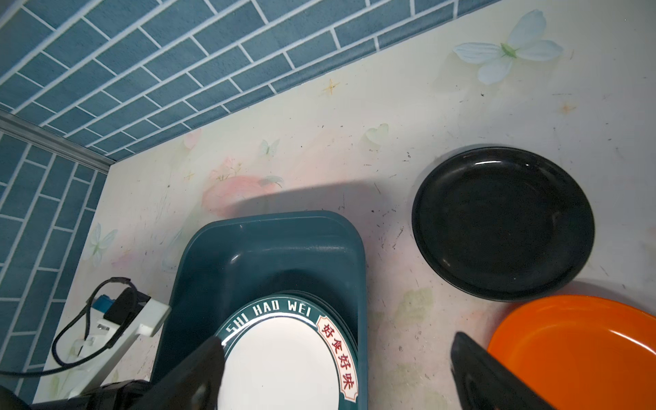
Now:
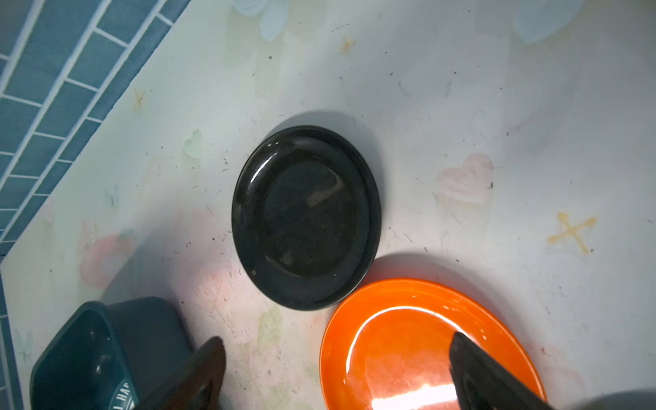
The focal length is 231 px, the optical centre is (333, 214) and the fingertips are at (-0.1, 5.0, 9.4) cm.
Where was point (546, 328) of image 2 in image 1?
out of view
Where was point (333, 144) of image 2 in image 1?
[552, 172]
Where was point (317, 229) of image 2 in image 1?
[501, 234]
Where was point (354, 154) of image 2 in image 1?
[575, 186]
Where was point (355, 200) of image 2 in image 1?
[560, 224]
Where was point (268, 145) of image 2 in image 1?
[475, 153]
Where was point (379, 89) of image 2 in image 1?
[594, 147]
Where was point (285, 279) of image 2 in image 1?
[453, 264]
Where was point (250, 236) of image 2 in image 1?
[426, 218]
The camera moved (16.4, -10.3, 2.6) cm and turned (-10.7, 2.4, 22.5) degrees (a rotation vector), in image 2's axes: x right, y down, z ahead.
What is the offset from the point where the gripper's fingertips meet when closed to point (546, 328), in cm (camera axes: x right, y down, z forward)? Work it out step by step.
In image 1: out of view, so can't triangulate
Depth by eye ~ 15.0 cm
Right of the camera ~ 13.9 cm
Down from the camera ~ 6.9 cm
Offset = (right, down, depth) - fingertips = (13.9, 6.9, 15.0) - (-0.1, 5.0, 9.4) = (14.0, 1.9, 5.6) cm
Would closing now pinch that exact spot? no
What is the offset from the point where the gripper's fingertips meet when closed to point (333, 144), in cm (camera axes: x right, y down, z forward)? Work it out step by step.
In image 1: (552, 172)
Lens distortion: small
With the camera's turn undone = (552, 172) rotated by (10.7, -2.4, -22.5) degrees = (510, 44)
Parallax in x = 510 - 333 = 177 px
Pixels from centre = 510 - 333 = 177 px
Depth = (focal length * move right - pixels from centre * move ahead) / parallax = (231 * 16.4 - 177 * 2.6) / 177 = (3788.4 - 460.2) / 177 = 3328.2 / 177 = 18.8 cm
Right of the camera ~ 0.0 cm
Down from the camera ~ -5.4 cm
Offset = (right, down, depth) - fingertips = (0.0, -5.4, 18.8) - (-0.1, 5.0, 9.4) = (0.1, -10.4, 9.4) cm
Would closing now pinch that exact spot? no
